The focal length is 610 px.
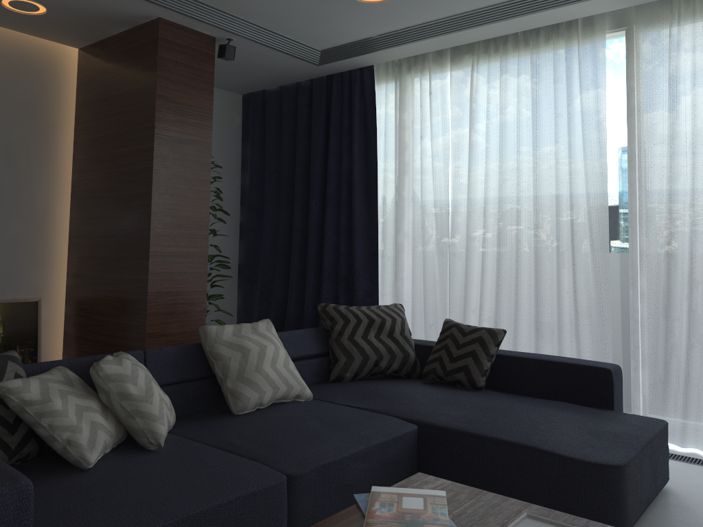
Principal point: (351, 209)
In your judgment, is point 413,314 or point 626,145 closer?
point 626,145

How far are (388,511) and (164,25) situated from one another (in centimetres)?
332

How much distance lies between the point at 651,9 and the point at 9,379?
3769mm

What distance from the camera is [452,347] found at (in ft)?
11.3

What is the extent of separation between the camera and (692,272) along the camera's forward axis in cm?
336

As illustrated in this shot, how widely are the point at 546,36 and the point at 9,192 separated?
3859 mm

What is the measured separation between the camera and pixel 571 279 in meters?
3.85

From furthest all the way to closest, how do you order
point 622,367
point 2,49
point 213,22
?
point 2,49 → point 213,22 → point 622,367

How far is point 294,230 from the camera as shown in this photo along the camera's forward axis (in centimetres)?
521

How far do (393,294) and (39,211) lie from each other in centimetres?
270

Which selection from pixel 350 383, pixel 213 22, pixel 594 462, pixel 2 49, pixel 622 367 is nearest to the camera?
pixel 594 462

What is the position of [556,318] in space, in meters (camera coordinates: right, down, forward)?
(1.31, 0.70, 3.88)

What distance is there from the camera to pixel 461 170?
438 centimetres

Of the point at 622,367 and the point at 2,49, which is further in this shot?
the point at 2,49

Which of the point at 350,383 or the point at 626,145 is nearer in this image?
the point at 350,383

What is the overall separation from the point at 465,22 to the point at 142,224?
8.01 ft

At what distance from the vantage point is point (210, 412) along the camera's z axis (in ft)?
9.20

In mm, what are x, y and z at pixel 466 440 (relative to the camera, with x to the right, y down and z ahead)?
(491, 986, 2589)

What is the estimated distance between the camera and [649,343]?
3.49 m

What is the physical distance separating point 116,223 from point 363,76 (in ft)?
7.25

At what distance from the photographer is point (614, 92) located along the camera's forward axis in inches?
152

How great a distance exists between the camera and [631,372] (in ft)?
12.0

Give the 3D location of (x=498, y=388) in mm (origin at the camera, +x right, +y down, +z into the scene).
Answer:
(823, 1003, 3404)
